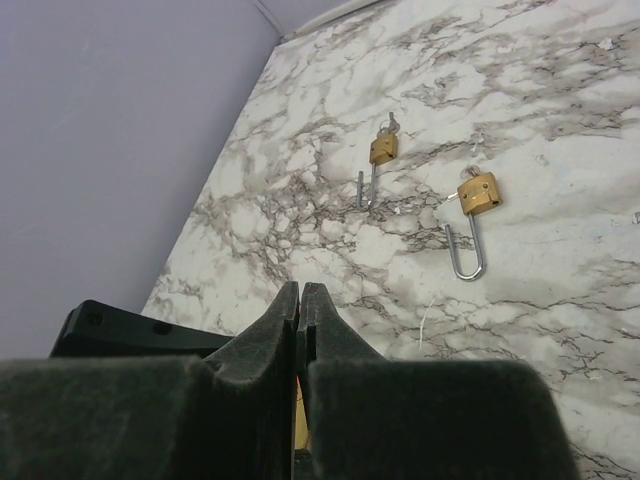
The vector from the surface at column 527, row 176 to the surface at column 579, row 154 has a length of 3.6 cm.
Comparing the surface at column 557, row 99 and the surface at column 333, row 97, the more distant object is the surface at column 333, row 97.
The camera's distance to the surface at column 527, row 176 comes out to 29.8 cm.
Looking through the camera, the surface at column 251, row 287 is about 48.9 cm away.
Seen from the camera, the surface at column 579, row 154 lies at a depth of 27.8 cm.
The camera's distance to the surface at column 268, row 353 comes out to 8.2 cm.
